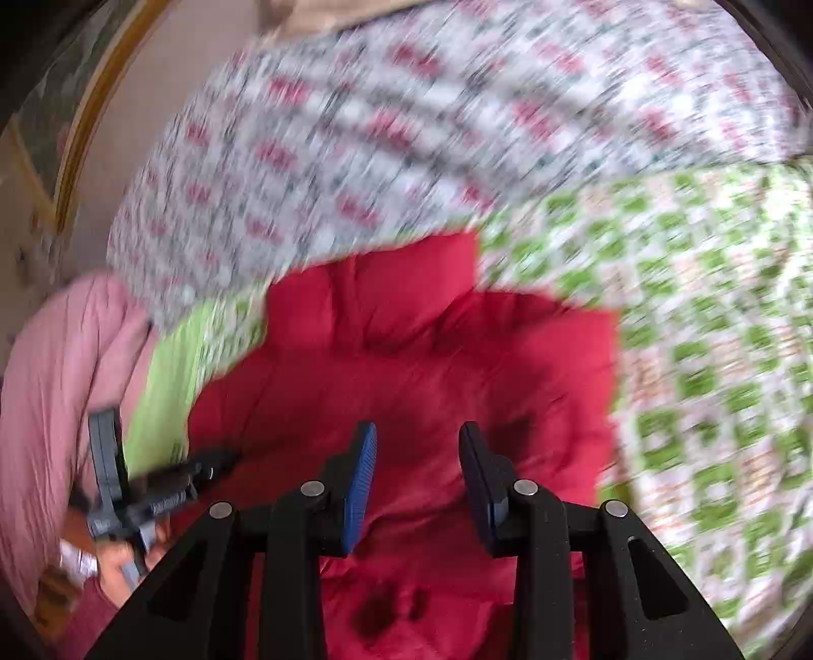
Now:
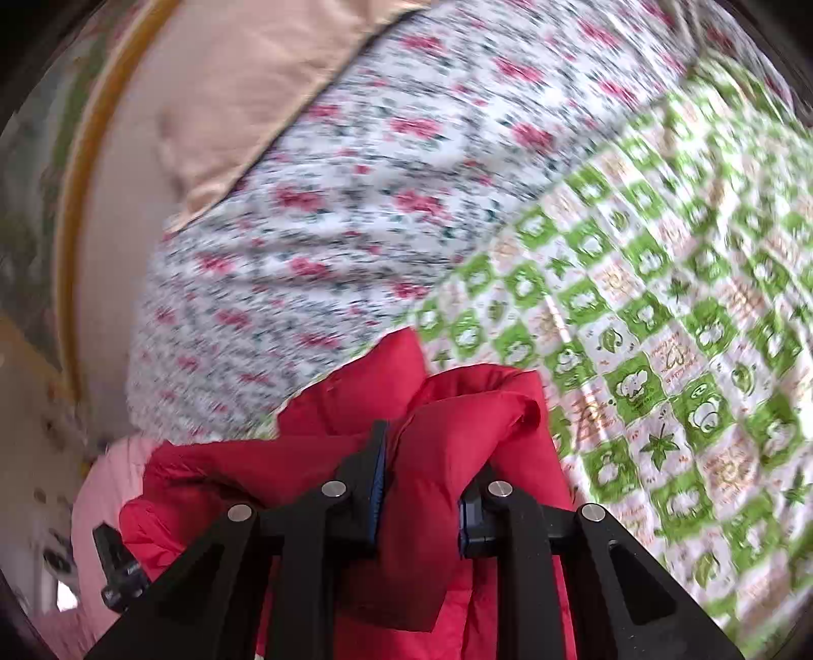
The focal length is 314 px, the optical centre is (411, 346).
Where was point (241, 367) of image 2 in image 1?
[257, 215]
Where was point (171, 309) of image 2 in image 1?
[209, 128]
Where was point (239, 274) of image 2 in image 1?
[307, 110]
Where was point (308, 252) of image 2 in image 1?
[399, 112]
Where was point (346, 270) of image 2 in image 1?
[429, 147]
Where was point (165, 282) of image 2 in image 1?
[218, 96]
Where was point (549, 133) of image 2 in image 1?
[669, 130]
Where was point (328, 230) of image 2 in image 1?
[432, 101]
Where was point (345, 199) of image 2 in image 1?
[466, 81]
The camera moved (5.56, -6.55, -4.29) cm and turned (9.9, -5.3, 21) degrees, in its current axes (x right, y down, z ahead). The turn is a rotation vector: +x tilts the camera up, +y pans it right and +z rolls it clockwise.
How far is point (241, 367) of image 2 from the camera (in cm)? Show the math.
In image 1: (257, 215)
Lens distortion: too large to triangulate
Depth by eye ~ 44.3 cm
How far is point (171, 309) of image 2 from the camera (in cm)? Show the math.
In image 1: (209, 128)
Lens distortion: too large to triangulate
Depth by eye ~ 36.1 cm
